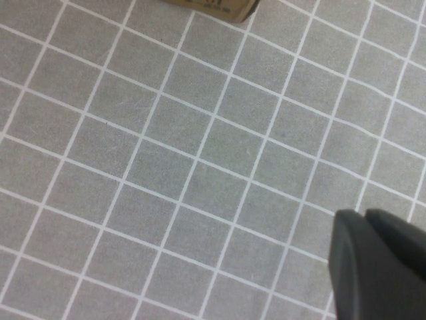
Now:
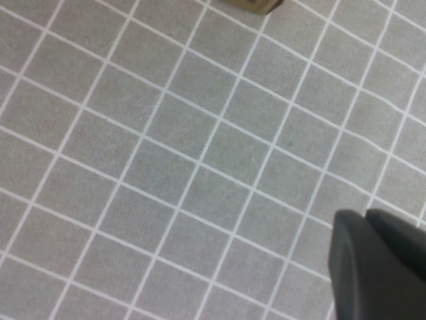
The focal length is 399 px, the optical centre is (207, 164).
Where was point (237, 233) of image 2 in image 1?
[237, 222]
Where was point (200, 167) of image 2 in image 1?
[198, 162]
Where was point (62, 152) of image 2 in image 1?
[68, 156]
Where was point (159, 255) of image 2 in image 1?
[164, 247]
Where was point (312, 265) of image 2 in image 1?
[312, 249]
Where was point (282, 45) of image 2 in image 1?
[269, 42]
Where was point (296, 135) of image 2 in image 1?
[288, 126]
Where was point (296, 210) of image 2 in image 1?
[293, 198]
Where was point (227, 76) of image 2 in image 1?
[218, 75]
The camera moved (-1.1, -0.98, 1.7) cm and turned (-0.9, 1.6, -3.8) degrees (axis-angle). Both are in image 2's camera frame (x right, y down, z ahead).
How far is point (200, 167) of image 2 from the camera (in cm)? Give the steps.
In image 1: (198, 162)
Lens distortion: small
Without the rotation = (198, 162) rotated by (0.9, -1.6, 3.8) degrees = (187, 155)
Parallax in x = 187 - 200 = -13 px
Pixels from centre = 187 - 207 = -20 px
Depth = (focal length * move right - pixels from centre * move ahead) / parallax = (399 * (-1.1) - (-20) * 1.7) / (-13) = (-438.9 - (-34)) / (-13) = -404.9 / (-13) = 31.1 cm
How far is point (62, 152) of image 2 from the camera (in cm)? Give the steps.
In image 1: (68, 156)
Lens distortion: small
Without the rotation = (68, 156) rotated by (0.9, -1.6, 3.8) degrees = (56, 140)
Parallax in y = 140 - 152 = -12 px
Pixels from centre = 140 - 164 = -24 px
Depth = (focal length * move down - pixels from centre * move ahead) / parallax = (399 * (-0.98) - (-24) * 1.7) / (-12) = (-391.02 - (-40.8)) / (-12) = -350.22 / (-12) = 29.2 cm
